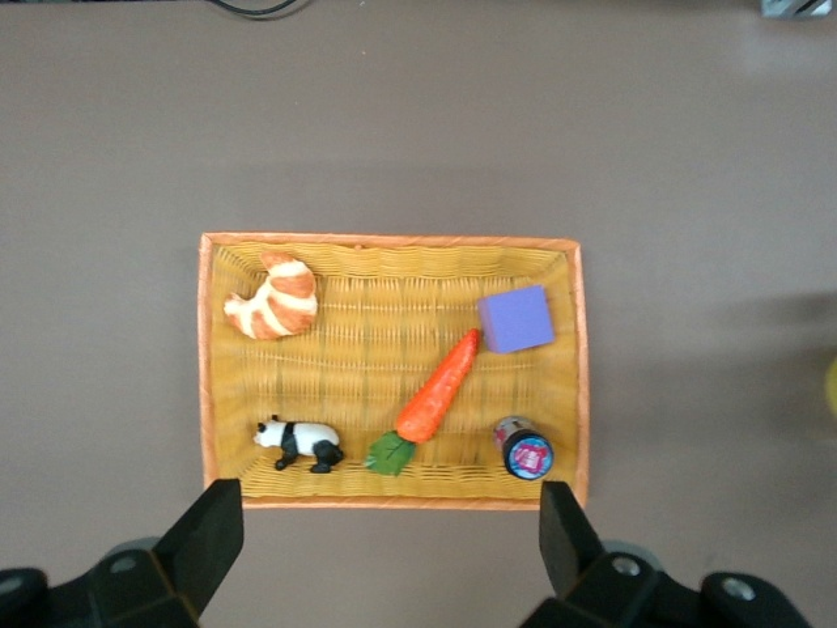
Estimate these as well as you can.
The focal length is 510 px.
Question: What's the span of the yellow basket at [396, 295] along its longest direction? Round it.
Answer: approximately 40 cm

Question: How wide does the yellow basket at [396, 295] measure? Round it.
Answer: approximately 28 cm

